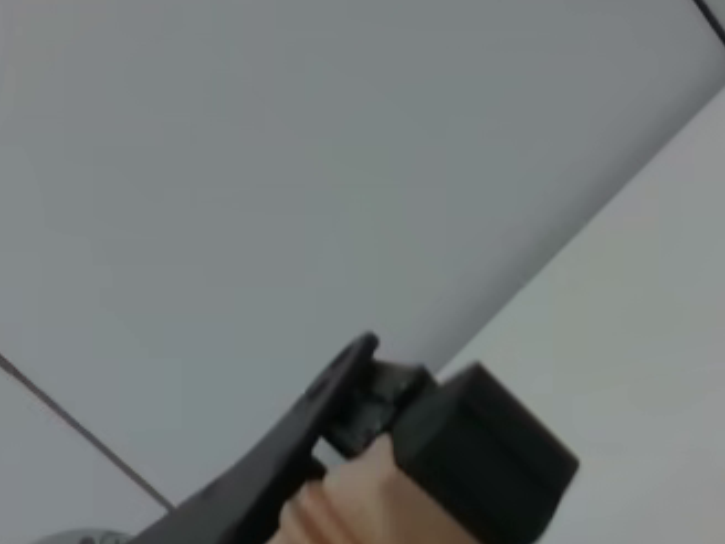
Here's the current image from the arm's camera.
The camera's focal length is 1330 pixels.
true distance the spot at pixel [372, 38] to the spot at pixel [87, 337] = 215 millimeters
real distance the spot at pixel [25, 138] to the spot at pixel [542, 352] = 280 millimeters
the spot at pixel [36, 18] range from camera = 636 millimeters
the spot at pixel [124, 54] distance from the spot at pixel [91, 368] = 164 millimeters
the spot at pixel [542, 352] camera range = 687 millimeters
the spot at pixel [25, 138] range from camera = 649 millimeters
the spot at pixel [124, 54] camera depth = 656 millimeters
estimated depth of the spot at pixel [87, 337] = 688 millimeters
